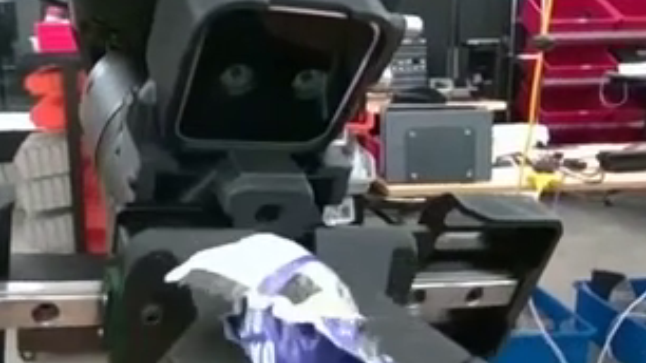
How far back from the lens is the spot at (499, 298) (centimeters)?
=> Close to 21.3 centimeters.
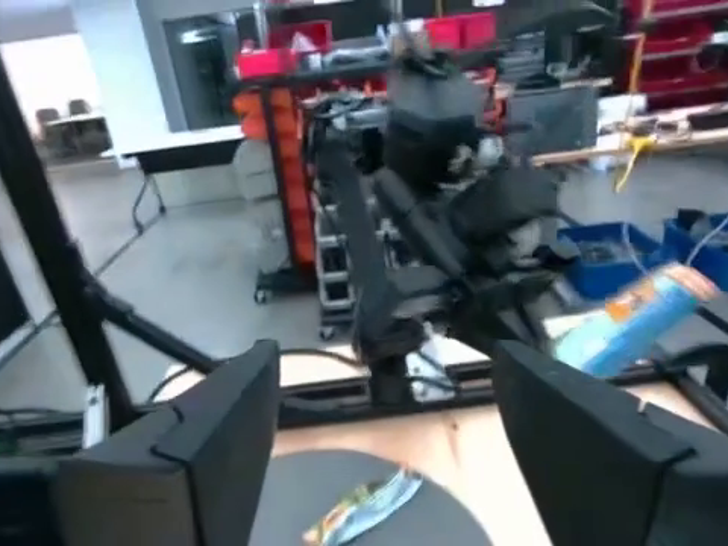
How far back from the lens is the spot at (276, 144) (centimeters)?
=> Close to 247.4 centimeters.
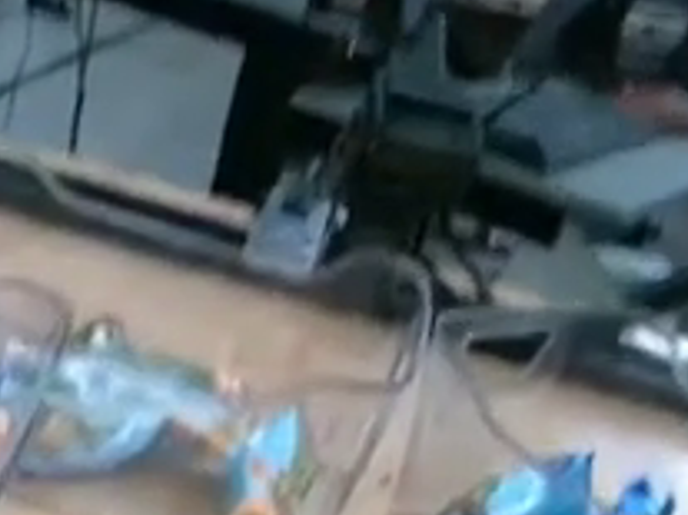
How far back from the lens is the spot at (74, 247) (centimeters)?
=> Close to 75.8 centimeters.
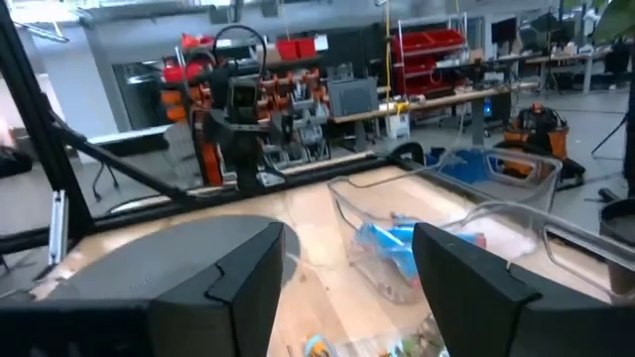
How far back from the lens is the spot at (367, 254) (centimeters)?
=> Close to 41.3 centimeters.
